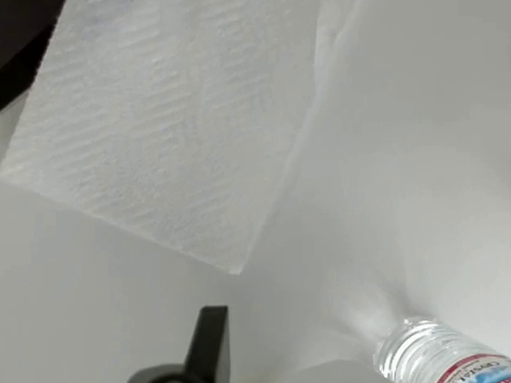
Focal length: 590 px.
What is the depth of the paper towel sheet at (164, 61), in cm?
34.2
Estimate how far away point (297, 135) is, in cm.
37.4
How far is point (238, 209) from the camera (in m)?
0.375
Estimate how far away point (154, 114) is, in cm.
35.6
